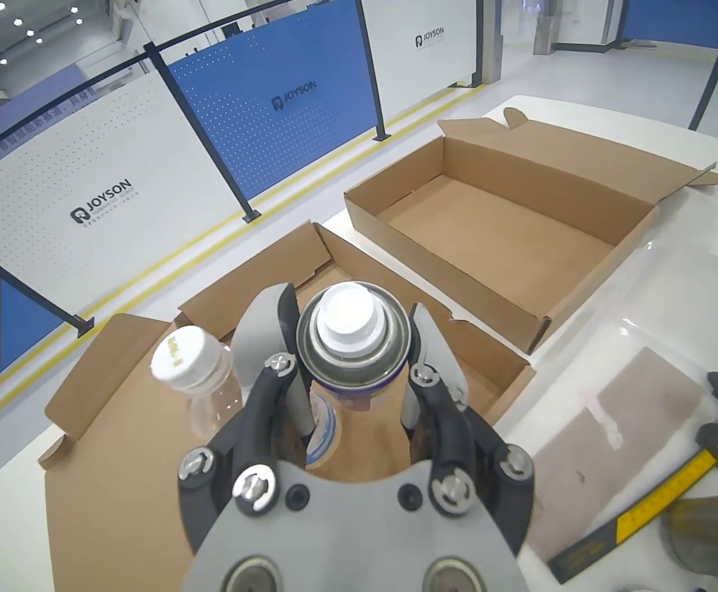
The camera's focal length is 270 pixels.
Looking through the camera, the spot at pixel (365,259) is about 32 centimetres away.
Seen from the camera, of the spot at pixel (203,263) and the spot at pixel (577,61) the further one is the spot at pixel (577,61).
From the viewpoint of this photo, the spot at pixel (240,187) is 206 centimetres away.
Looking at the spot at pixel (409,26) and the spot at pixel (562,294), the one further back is the spot at pixel (409,26).
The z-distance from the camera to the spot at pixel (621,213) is 30 centimetres.
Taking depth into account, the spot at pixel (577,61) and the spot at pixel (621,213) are 414 centimetres apart.
